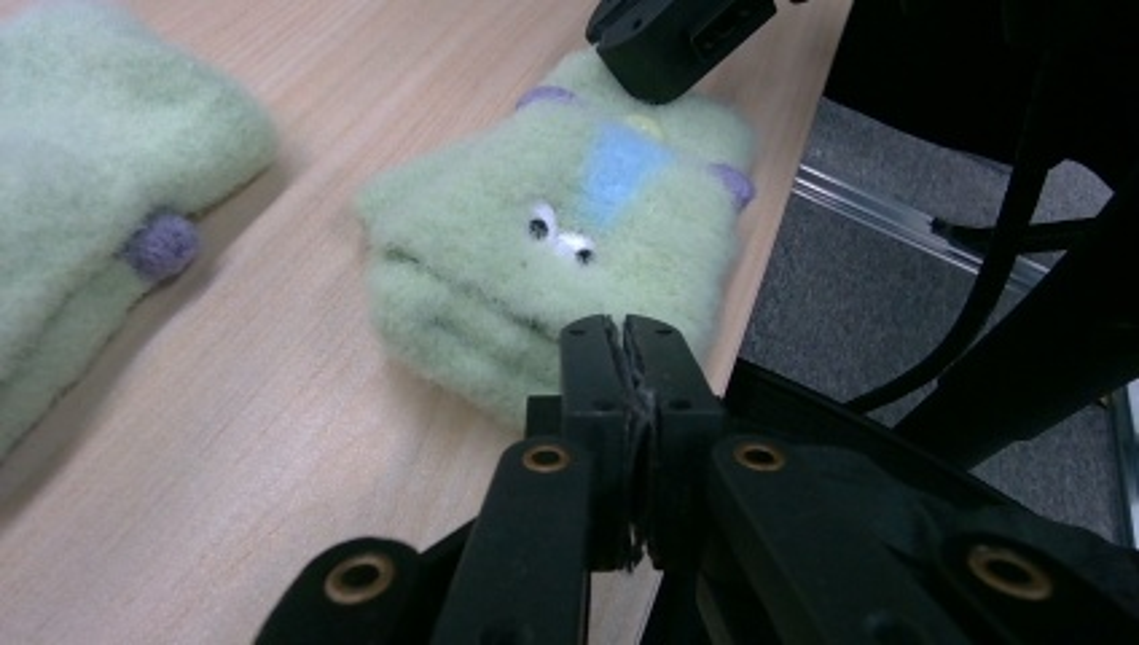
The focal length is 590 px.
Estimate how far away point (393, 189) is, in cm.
12.9
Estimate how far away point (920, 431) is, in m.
0.385
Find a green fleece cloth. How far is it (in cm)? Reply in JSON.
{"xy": [554, 221], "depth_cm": 12.0}
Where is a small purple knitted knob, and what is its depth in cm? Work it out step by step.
Position in the image: (159, 251)
Endpoints: (137, 272), (188, 220)
Size in pixels = sqrt((188 - 137)**2 + (272 - 220)**2) = 73 px
Physical size ~ 1.4 cm
Distance from the camera = focal length * physical size / size in pixels = 590 * 1.4 / 73 = 11.3 cm
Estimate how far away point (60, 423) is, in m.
0.106
